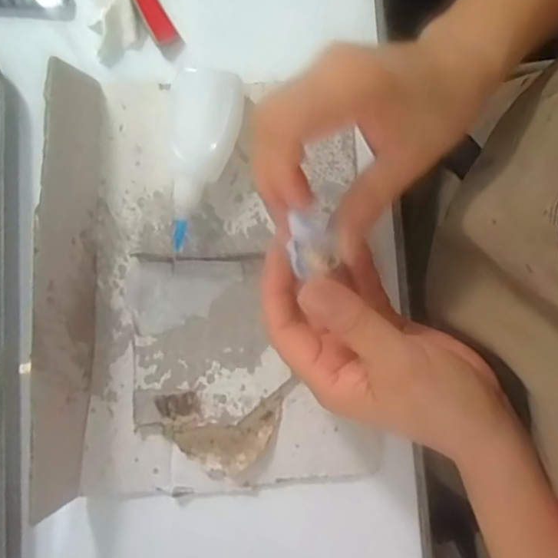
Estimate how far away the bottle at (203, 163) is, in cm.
33.4
